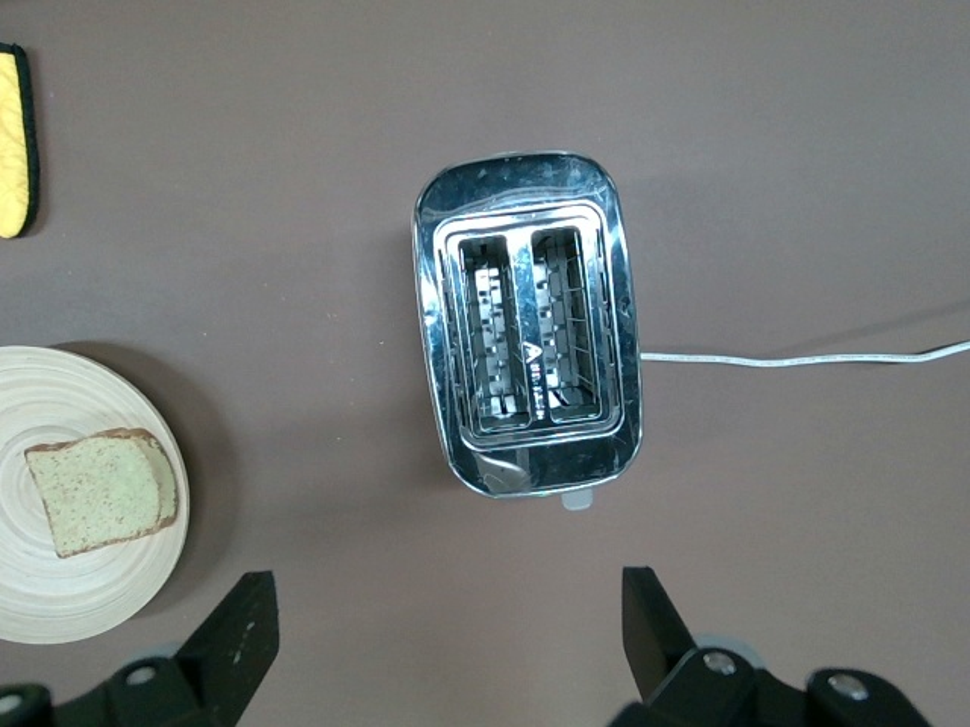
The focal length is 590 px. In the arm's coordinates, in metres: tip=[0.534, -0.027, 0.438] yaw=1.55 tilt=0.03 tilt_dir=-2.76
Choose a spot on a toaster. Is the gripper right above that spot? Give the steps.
Toaster: pixel (529, 365)
Spot straight below the gripper: (475, 416)
Gap right in the image ≈ 0.039 m
Gap up in the image ≈ 0.037 m
Image right, in the arm's axes = (cos(yaw), sin(yaw)) = (cos(1.55), sin(1.55)) = (0.021, 1.000)
Image up, in the arm's axes = (-sin(yaw), cos(yaw)) = (-1.000, 0.021)
Move = gap right × image right + gap up × image up = 0.039 × (0.021, 1.000) + 0.037 × (-1.000, 0.021) = (-0.036, 0.040) m
Goal = tip + move = (0.534, -0.027) + (-0.036, 0.040) = (0.498, 0.013) m
Length of the move = √((-0.036)² + 0.040²) = 0.054 m
Lined up (within 0.02 m)? 0.054 ≥ 0.02, so no
